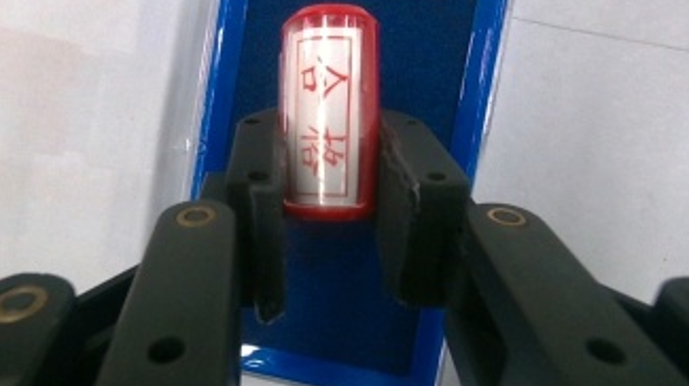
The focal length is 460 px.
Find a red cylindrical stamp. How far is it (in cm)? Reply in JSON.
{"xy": [327, 107], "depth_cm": 10.2}
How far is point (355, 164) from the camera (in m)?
0.10
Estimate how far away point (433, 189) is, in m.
0.08
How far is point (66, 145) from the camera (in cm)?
16.3
